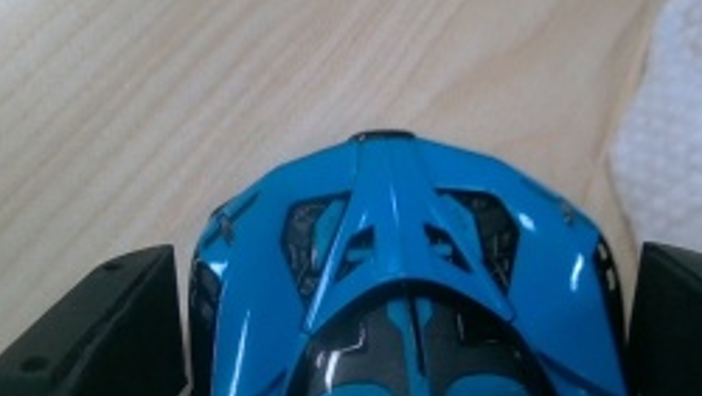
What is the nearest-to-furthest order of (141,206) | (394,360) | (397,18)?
1. (394,360)
2. (141,206)
3. (397,18)

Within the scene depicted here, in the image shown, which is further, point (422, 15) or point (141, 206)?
point (422, 15)

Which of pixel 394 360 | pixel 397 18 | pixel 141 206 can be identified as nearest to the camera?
pixel 394 360

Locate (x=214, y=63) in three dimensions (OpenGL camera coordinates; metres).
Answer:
(-0.030, 0.029, -0.134)

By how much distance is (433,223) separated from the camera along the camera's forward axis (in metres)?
0.09

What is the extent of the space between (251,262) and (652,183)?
0.295ft

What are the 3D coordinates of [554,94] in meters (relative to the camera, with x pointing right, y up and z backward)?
(0.045, 0.023, -0.136)

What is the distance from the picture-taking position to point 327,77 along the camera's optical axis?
13.5 centimetres

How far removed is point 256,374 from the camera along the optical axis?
0.08 metres

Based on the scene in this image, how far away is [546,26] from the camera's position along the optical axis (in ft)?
0.47

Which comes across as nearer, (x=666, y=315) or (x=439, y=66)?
(x=666, y=315)

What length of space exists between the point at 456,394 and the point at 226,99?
83 millimetres

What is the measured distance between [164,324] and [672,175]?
0.11m

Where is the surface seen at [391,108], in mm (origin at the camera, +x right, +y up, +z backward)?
(9, 19, -133)

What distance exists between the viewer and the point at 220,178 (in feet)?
0.41

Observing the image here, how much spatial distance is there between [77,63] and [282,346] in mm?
88

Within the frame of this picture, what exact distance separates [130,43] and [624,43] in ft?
0.36

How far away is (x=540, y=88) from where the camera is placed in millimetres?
136

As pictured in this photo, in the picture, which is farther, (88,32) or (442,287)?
(88,32)

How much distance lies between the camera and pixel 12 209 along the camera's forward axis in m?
0.12

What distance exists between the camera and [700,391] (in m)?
0.07

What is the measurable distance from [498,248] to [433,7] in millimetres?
77

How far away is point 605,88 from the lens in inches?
5.41
